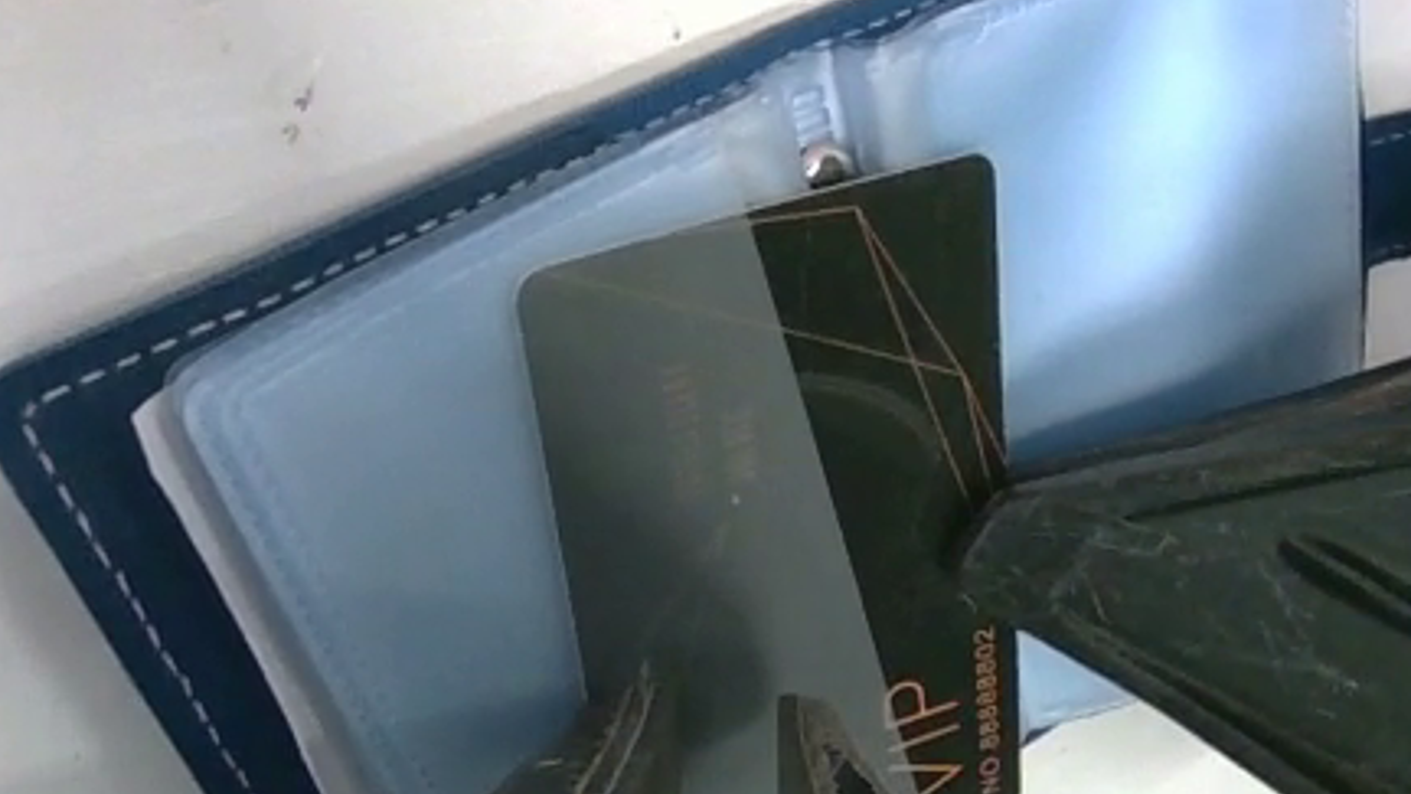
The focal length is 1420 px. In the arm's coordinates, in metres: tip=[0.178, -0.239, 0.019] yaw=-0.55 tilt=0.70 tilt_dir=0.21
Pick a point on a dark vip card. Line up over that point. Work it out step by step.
Dark vip card: at (765, 354)
Spot straight below the gripper: (680, 684)
Offset right in the picture ≈ 0.010 m
Offset up in the picture ≈ 0.035 m
Picture right, in the arm's axes = (cos(yaw), sin(yaw)) = (cos(-0.55), sin(-0.55)) = (0.853, -0.523)
Picture up, in the arm's axes = (-sin(yaw), cos(yaw)) = (0.523, 0.853)
Move = offset right × picture right + offset up × picture up = 0.010 × (0.853, -0.523) + 0.035 × (0.523, 0.853) = (0.027, 0.025) m
Target = tip + move = (0.178, -0.239) + (0.027, 0.025) = (0.205, -0.214) m
Length of the move = √(0.027² + 0.025²) = 0.037 m
Lined up already (within 0.02 m)? 0.037 ≥ 0.02, so no
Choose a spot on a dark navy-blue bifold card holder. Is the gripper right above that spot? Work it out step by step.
Dark navy-blue bifold card holder: at (1112, 44)
Spot straight below the gripper: (680, 684)
Offset right in the picture ≈ 0.055 m
Offset up in the picture ≈ 0.064 m
Picture right, in the arm's axes = (cos(yaw), sin(yaw)) = (cos(-0.55), sin(-0.55)) = (0.853, -0.523)
Picture up, in the arm's axes = (-sin(yaw), cos(yaw)) = (0.523, 0.853)
Move = offset right × picture right + offset up × picture up = 0.055 × (0.853, -0.523) + 0.064 × (0.523, 0.853) = (0.080, 0.026) m
Target = tip + move = (0.178, -0.239) + (0.080, 0.026) = (0.258, -0.213) m
Length of the move = √(0.080² + 0.026²) = 0.084 m
Lined up (within 0.02 m)? 0.084 ≥ 0.02, so no
